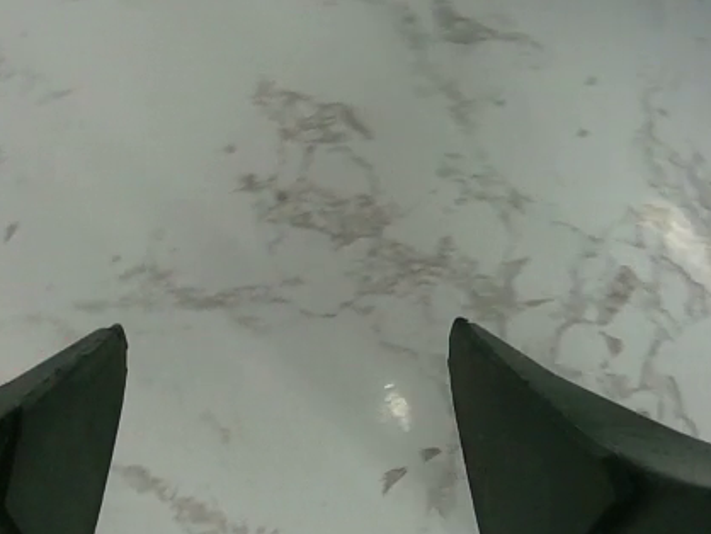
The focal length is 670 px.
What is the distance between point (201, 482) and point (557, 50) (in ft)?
0.845

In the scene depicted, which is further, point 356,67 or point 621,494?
point 356,67

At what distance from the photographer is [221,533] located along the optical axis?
1.039 feet

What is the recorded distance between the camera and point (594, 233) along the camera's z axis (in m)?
0.296

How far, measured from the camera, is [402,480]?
306mm

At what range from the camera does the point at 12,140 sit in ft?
1.087

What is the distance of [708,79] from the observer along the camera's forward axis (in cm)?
29.1

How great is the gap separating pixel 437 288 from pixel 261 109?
0.118 meters

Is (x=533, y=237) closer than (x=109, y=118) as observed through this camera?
Yes

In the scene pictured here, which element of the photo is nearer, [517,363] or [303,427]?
[517,363]

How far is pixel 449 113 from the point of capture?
30.4 centimetres

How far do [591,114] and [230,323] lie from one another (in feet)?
0.614

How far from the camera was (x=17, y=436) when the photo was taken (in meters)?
0.088

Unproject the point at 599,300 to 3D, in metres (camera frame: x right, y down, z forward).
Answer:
(0.104, 0.014, 0.296)

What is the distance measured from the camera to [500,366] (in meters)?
0.118

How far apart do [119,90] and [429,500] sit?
0.246 m

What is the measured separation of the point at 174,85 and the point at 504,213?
0.169 metres

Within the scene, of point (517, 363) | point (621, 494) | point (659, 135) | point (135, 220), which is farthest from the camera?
point (135, 220)

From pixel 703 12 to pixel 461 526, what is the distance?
0.244 metres

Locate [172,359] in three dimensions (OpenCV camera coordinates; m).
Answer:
(-0.090, 0.045, 0.320)

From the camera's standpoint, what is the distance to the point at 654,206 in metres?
0.294

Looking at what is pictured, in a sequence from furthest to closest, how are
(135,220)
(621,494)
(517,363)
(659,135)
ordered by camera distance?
(135,220)
(659,135)
(517,363)
(621,494)

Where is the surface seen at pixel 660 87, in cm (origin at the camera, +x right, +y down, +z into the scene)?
(12.9, -7.6, 29.3)
